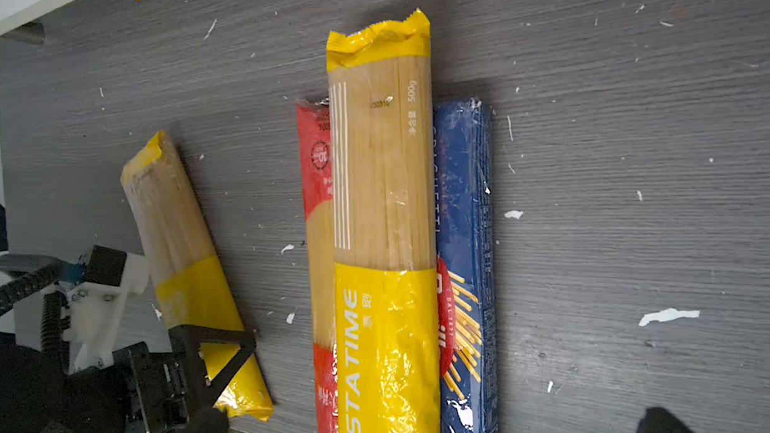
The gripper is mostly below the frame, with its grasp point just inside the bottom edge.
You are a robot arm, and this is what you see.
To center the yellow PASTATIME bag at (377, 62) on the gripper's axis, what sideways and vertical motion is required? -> 0.048m left and 0.031m up.
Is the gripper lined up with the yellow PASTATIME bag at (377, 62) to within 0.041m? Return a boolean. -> false
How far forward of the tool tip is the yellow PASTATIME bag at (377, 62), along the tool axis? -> 0.224m forward.
